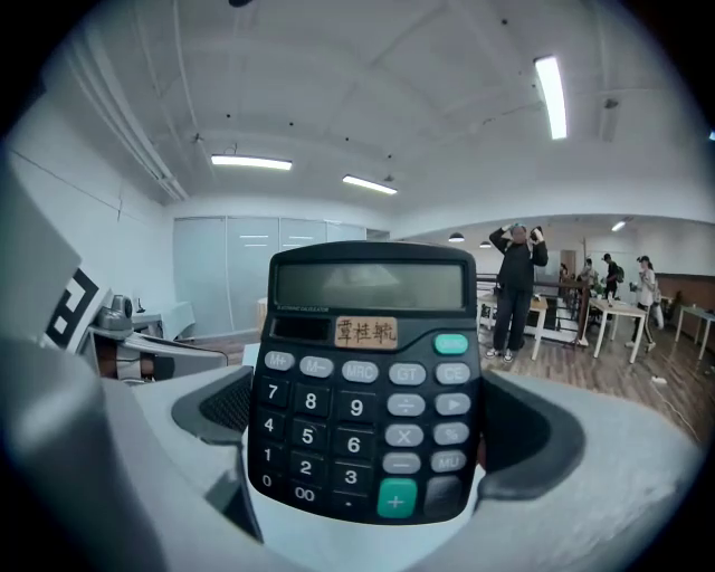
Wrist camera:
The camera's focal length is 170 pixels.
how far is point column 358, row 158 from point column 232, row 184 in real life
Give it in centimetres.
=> roughly 260.1 cm
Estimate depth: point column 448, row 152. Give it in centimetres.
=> roughly 273.5 cm
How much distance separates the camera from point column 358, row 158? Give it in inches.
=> roughly 118.3 in
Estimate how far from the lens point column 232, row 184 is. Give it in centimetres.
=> roughly 254.9 cm
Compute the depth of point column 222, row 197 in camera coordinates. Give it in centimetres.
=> roughly 249.3 cm
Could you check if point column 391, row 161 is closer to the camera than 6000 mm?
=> yes
